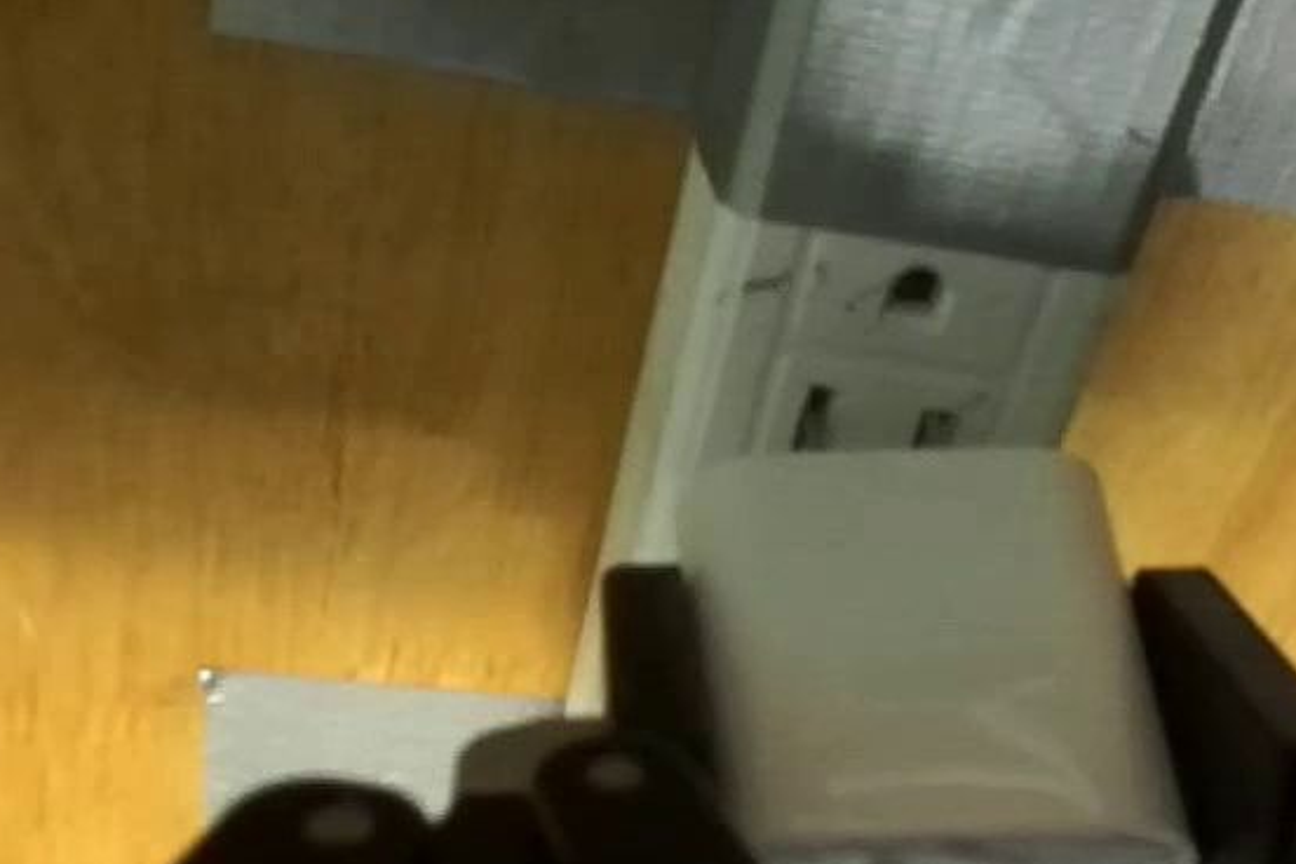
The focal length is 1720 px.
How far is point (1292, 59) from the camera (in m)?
0.190
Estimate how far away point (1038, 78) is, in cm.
16.1
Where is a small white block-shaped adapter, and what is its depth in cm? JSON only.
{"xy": [947, 754], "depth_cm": 15.0}
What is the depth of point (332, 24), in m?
0.181
